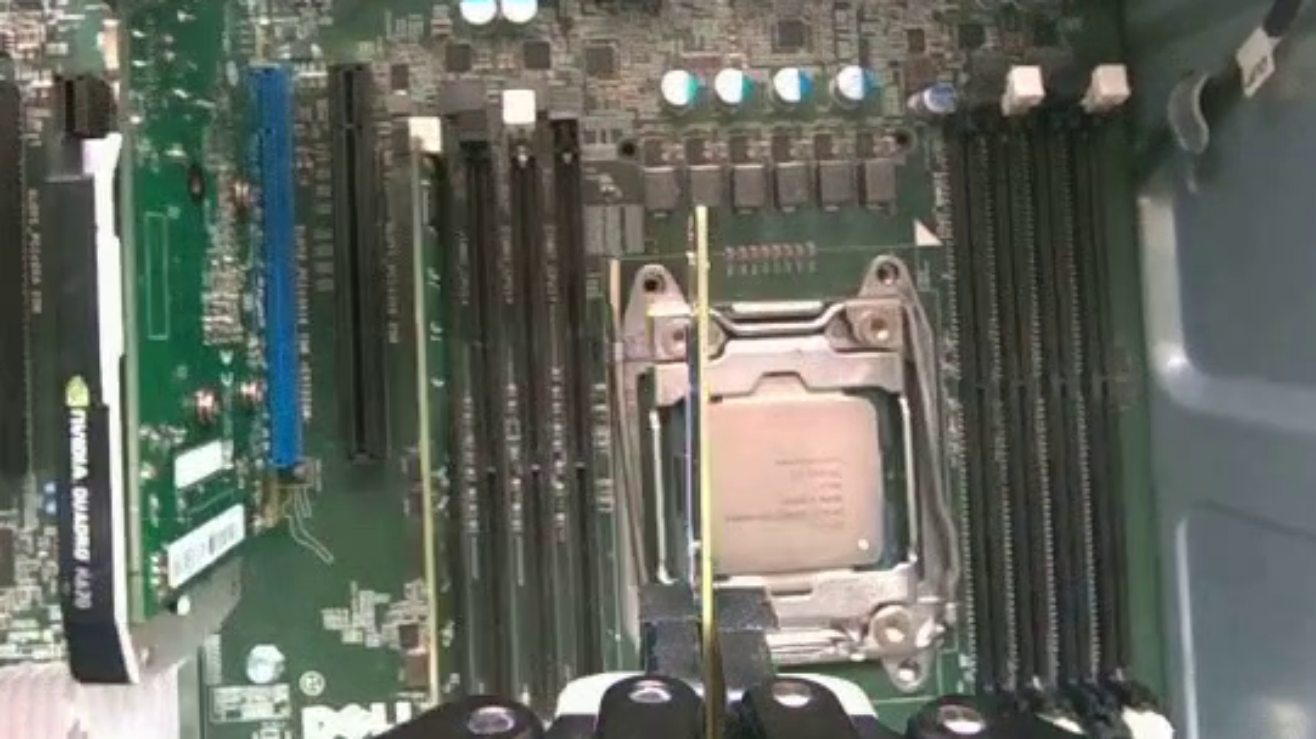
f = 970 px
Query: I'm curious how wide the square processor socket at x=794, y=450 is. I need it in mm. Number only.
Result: 39
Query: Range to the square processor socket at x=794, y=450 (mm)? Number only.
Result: 221
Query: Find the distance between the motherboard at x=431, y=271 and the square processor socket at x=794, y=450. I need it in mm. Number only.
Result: 93
